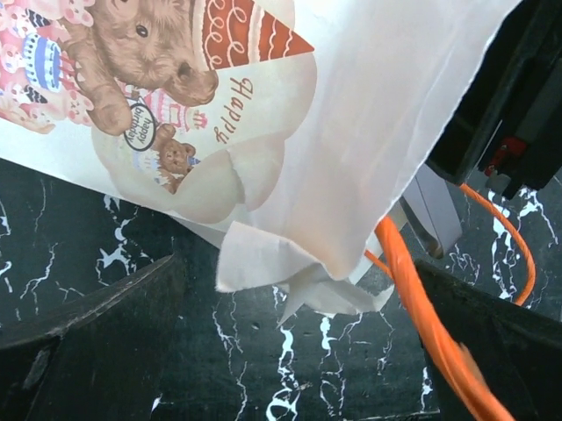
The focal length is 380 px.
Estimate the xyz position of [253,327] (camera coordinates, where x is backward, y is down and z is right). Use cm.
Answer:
(-31.2, 9.6, -2.2)

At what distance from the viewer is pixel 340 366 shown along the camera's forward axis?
1.068 ft

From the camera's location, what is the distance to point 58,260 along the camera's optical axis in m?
0.288

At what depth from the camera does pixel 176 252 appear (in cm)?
29.9

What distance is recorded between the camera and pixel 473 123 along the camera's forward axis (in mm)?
120

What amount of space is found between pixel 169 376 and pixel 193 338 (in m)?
0.037

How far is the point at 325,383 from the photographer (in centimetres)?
32.5

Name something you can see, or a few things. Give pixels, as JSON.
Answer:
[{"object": "orange cord handle", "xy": [426, 325]}]

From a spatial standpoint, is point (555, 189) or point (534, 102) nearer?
point (534, 102)

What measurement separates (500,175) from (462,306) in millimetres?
53

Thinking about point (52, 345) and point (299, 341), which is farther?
point (299, 341)

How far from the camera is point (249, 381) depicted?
1.038 ft

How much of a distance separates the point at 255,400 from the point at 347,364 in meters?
0.083

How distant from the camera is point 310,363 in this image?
1.056ft

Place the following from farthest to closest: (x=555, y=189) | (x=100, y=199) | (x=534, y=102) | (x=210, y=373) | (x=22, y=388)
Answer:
1. (x=555, y=189)
2. (x=210, y=373)
3. (x=100, y=199)
4. (x=534, y=102)
5. (x=22, y=388)

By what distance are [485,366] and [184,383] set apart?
0.279 metres

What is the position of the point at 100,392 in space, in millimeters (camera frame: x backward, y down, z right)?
(-89, 43, -42)

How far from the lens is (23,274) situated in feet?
0.938
